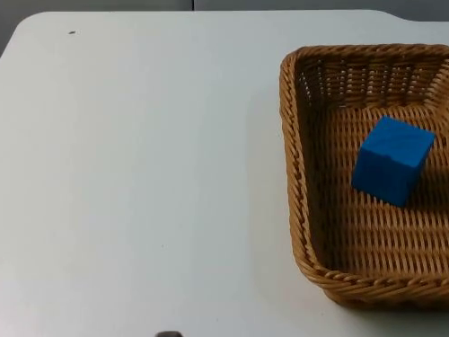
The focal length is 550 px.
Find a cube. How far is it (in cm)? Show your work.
Pixel: (392, 161)
Endpoints: (375, 196), (406, 123)
Size in the image = √((406 − 375)² + (196 − 123)²) = 79 px
Physical size ≈ 7.1 cm
Distance from the camera = focal length × physical size / size in the image = 550 × 7.1 / 79 = 49.4 cm
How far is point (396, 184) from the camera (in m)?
0.491
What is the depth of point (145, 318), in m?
0.458
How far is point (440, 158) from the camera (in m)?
0.548
